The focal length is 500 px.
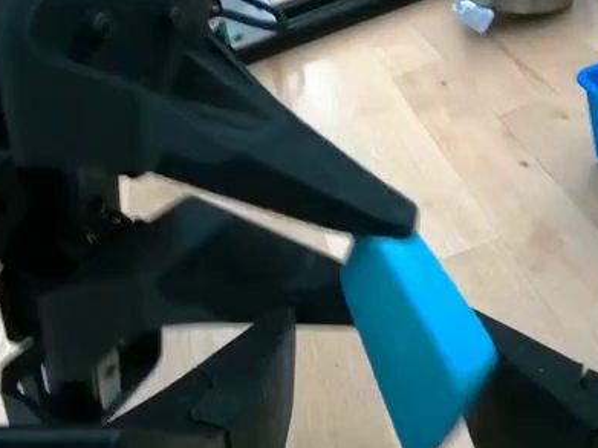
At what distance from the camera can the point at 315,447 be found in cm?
22.3

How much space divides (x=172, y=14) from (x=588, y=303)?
0.221 meters

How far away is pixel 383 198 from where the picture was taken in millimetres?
98

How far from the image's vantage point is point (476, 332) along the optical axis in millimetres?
74

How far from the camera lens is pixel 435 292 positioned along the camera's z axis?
0.079 metres

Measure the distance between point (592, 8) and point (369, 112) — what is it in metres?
0.201

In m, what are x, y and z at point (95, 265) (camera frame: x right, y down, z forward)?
(-0.047, 0.010, 0.116)

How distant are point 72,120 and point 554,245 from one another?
0.798 feet

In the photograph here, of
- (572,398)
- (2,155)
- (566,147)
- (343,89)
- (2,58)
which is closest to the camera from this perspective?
(572,398)

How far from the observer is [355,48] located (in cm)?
46.0

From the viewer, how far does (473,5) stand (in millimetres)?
395

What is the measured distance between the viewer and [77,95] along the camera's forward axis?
0.296 ft

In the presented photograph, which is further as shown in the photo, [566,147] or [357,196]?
[566,147]

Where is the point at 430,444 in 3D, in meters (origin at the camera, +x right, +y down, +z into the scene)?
(0.019, 0.032, 0.069)

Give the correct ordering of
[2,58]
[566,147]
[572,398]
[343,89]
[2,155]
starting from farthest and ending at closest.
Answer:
[343,89]
[566,147]
[2,155]
[2,58]
[572,398]

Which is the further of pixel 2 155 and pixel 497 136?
pixel 497 136

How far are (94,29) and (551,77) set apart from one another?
13.51 inches

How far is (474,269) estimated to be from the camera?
261mm

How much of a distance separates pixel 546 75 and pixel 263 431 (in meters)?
0.362

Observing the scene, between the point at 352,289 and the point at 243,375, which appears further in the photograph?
the point at 352,289

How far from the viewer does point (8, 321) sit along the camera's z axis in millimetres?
125

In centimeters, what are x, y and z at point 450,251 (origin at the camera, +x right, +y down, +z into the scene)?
(8.5, 1.6, 27.4)
